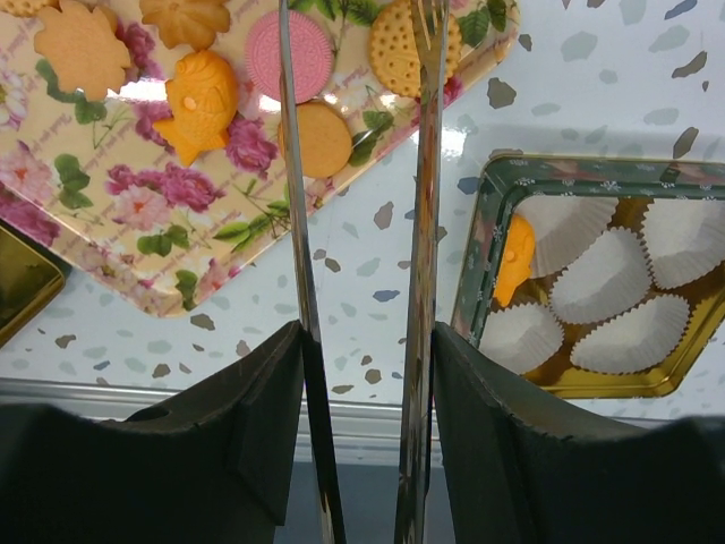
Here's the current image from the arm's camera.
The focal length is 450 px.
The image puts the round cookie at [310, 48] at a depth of 223 mm.
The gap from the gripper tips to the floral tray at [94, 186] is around 216 mm.
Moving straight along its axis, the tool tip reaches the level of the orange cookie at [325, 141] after 139 mm.
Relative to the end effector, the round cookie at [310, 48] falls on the left.
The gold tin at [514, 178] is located 146 mm from the end effector's fingertips.
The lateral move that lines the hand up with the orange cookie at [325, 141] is 25 mm left.
